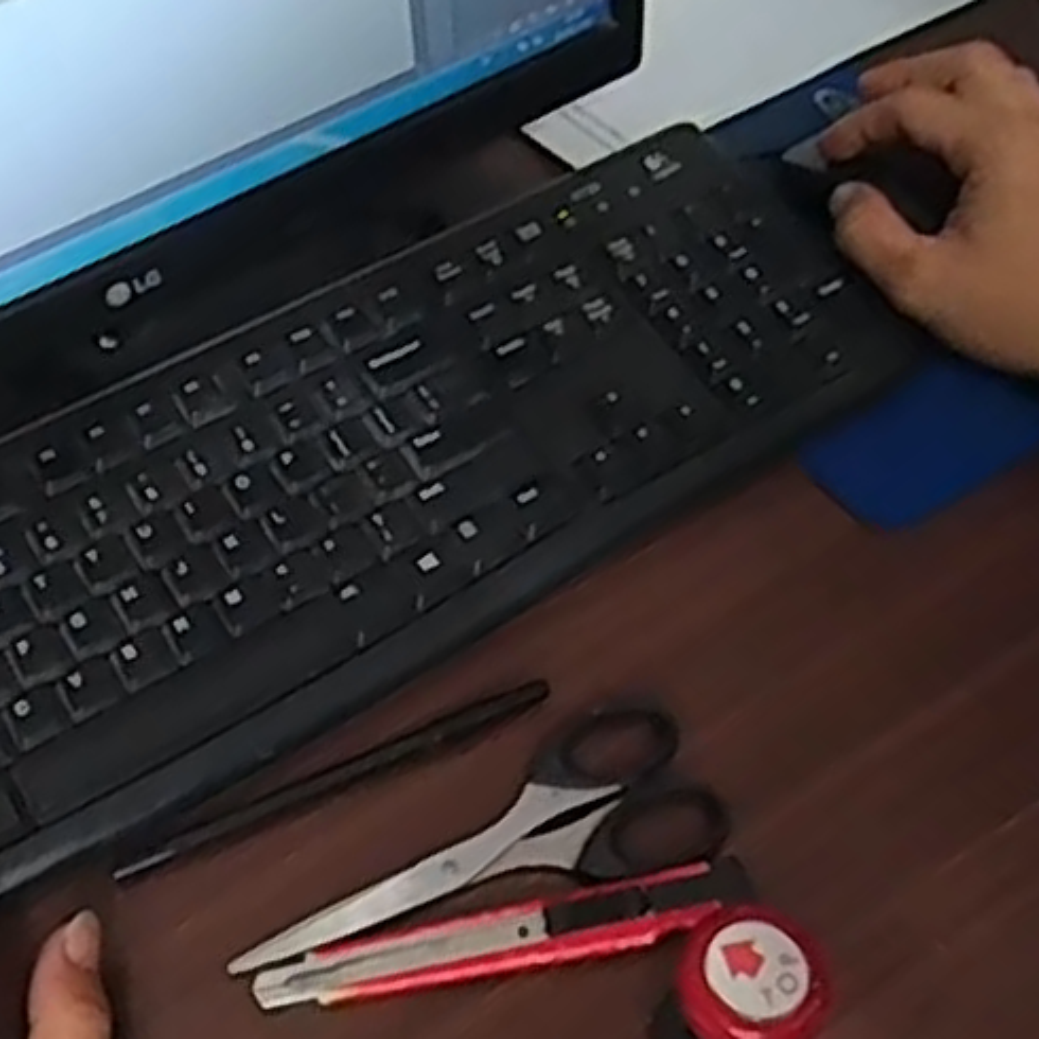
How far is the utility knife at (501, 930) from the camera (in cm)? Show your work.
Edge pixels: (254, 999), (751, 888)
True size across the view ≈ 14.9 cm
Size in pixels = √((751 − 254)² + (999 − 888)²) = 509 px
Focal length ≈ 1350 px
Depth = focal length × true size ÷ size in pixels = 1350 × 14.9 ÷ 509 = 39.5 cm
